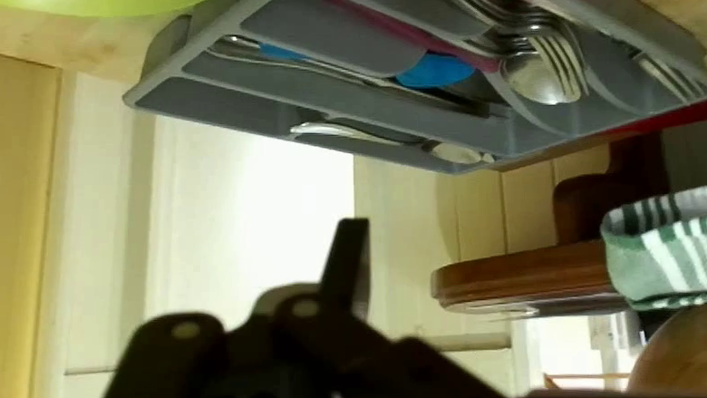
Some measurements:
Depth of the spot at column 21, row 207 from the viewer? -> Seen from the camera, the spot at column 21, row 207 lies at a depth of 2.39 meters.
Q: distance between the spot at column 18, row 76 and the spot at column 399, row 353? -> The spot at column 399, row 353 lies at a distance from the spot at column 18, row 76 of about 2.59 meters.
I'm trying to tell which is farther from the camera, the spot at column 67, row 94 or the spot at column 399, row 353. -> Out of the spot at column 67, row 94 and the spot at column 399, row 353, the one further from the camera is the spot at column 67, row 94.
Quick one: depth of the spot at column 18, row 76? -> The spot at column 18, row 76 has a depth from the camera of 2.38 meters.
